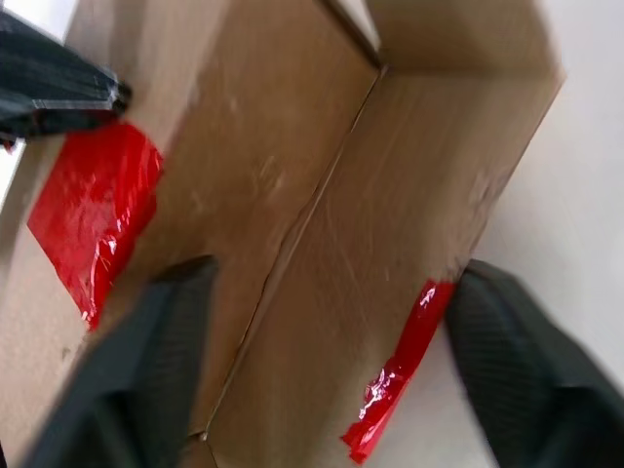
Who is nearer to the camera, the spot at 294,325 or the red tape remnant at 395,381?
Answer: The red tape remnant at 395,381.
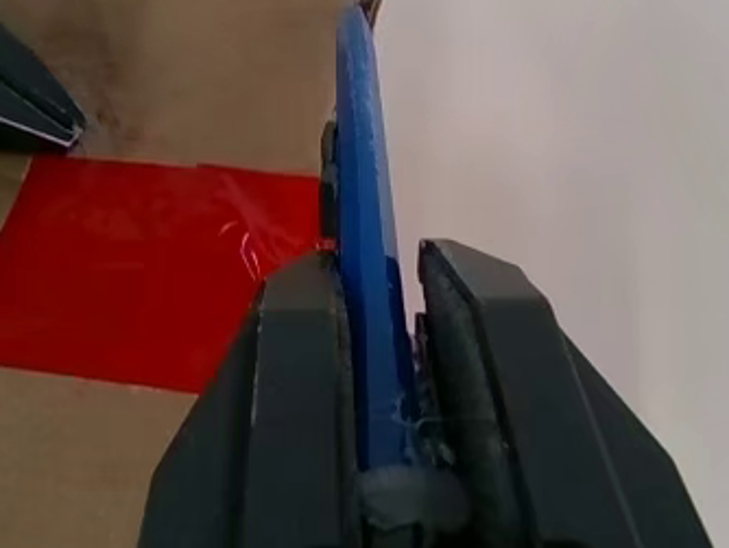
Who is nearer to the camera, the spot at 160,62 or the blue cutter at 359,149?
Answer: The blue cutter at 359,149.
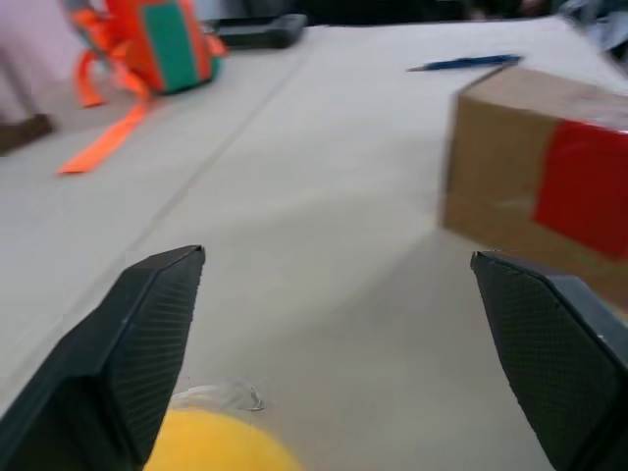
Who is nearer to the camera, the spot at 483,90 or the spot at 171,63?
Answer: The spot at 483,90.
